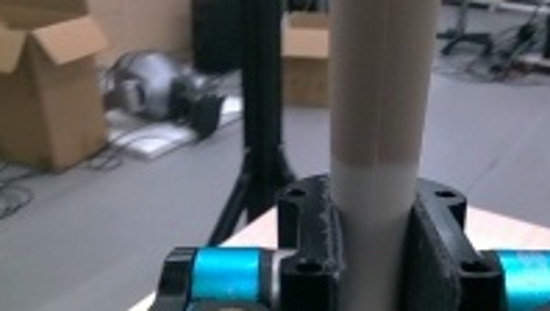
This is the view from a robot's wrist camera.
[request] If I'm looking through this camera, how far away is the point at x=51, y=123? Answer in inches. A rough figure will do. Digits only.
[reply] 86
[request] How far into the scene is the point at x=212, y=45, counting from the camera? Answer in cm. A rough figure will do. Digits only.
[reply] 324
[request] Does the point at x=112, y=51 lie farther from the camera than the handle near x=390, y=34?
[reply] Yep
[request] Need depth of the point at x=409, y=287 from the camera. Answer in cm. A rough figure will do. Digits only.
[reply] 10
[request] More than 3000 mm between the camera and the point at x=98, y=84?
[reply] Nope
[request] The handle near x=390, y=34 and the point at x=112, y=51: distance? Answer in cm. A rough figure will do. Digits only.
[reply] 311
